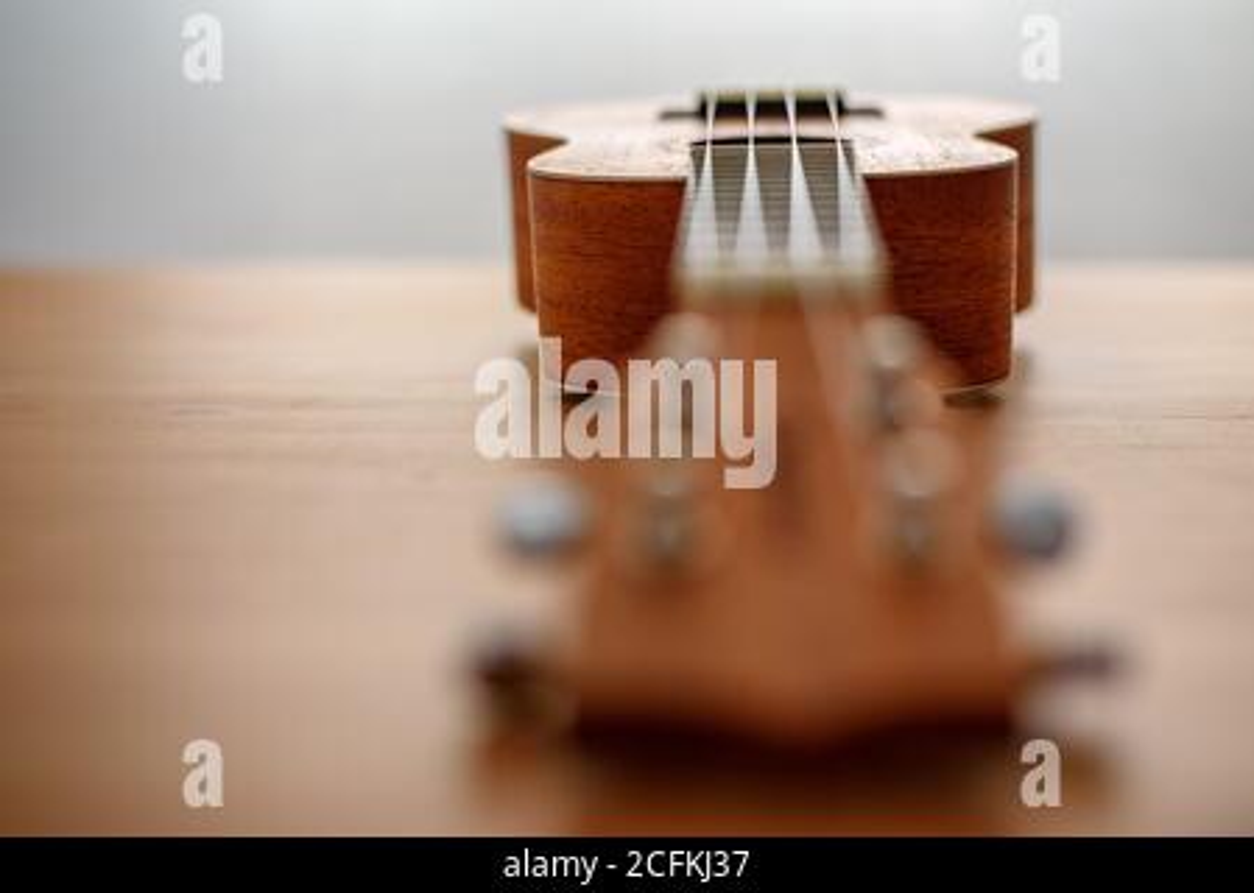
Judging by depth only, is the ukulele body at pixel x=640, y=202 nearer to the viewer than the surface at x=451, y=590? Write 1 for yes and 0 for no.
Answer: 0
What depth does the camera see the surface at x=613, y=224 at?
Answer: ~93.0 cm
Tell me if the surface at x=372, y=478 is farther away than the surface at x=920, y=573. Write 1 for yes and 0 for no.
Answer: 1
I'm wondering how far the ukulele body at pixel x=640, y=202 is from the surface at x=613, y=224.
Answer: ~1.4 cm
